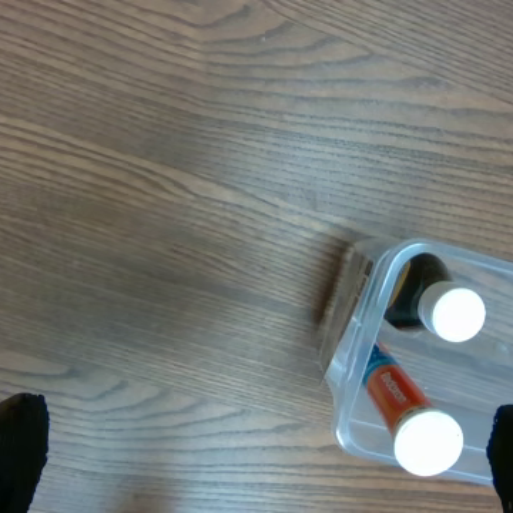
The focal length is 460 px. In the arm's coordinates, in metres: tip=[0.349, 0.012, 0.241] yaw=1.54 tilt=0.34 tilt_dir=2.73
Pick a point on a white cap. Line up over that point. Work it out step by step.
White cap: pixel (451, 307)
Where the gripper would land: (222, 255)
Gap right in the image ≈ 0.115 m
Gap up in the image ≈ -0.012 m
Image right, in the arm's axes = (cos(yaw), sin(yaw)) = (cos(1.54), sin(1.54)) = (0.031, 1.000)
Image up, in the arm's axes = (-sin(yaw), cos(yaw)) = (-1.000, 0.031)
Move = gap right · image right + gap up · image up = 0.115 · (0.031, 1.000) + (-0.012) · (-1.000, 0.031) = (0.016, 0.115) m
New position = tip + move = (0.349, 0.012) + (0.016, 0.115) = (0.365, 0.127) m
Distance to move = √(0.016² + 0.115²) = 0.116 m
Already lined up (within 0.02 m)? 0.116 ≥ 0.02, so no
